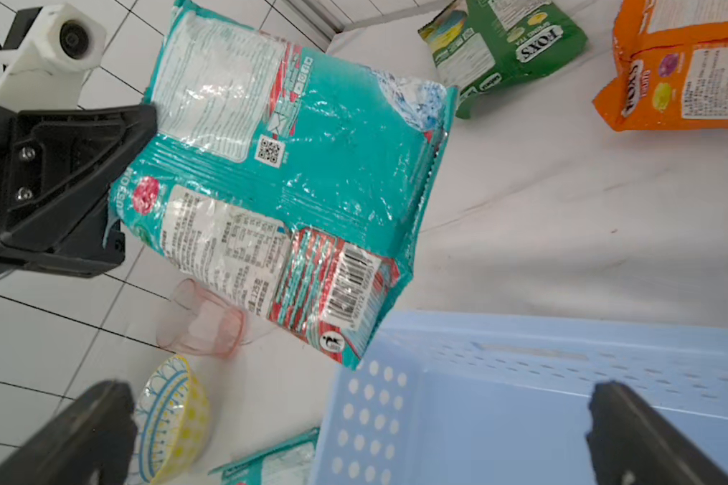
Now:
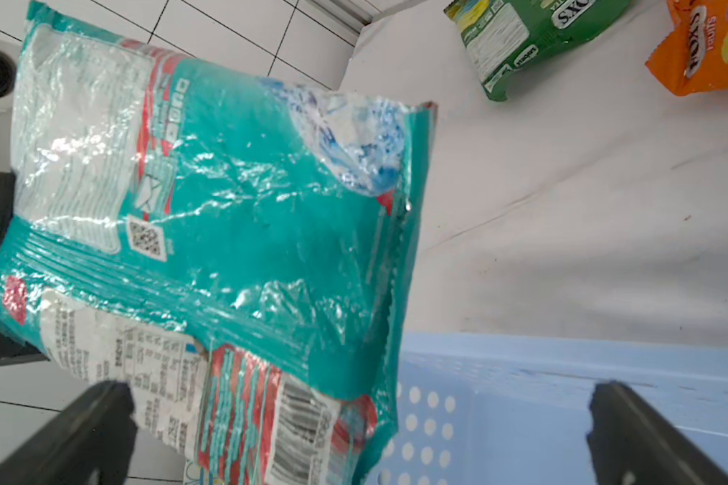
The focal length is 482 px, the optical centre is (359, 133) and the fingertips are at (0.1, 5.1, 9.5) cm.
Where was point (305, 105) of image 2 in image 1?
[387, 80]
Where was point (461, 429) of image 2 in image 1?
[410, 402]
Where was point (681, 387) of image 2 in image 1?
[604, 356]
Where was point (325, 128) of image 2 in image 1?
[399, 93]
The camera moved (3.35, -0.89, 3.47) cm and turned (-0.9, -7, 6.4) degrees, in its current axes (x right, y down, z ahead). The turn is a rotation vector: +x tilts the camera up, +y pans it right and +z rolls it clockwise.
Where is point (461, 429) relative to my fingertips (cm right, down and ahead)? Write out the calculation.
In image 1: (410, 402)
Lens distortion: small
Without the rotation = (410, 402) rotated by (0.9, 7, -6.4) degrees = (500, 388)
Shift in y = 388 - 429 = -41 px
Pixels from centre = 388 - 133 = 255 px
Depth = (focal length × move down - pixels from centre × move ahead) / shift = (482 × (-0.89) - 255 × 3.47) / (-41) = (-428.98 - 884.85) / (-41) = -1313.83 / (-41) = 32.0 cm
Right of the camera ≈ 6.8 cm
Down from the camera ≈ 18.4 cm
From the fingertips = (right, down, depth) - fingertips = (6.8, 18.4, 32.0) - (0.1, 5.1, 9.5) = (6.7, 13.3, 22.5) cm
Between the fingers? no
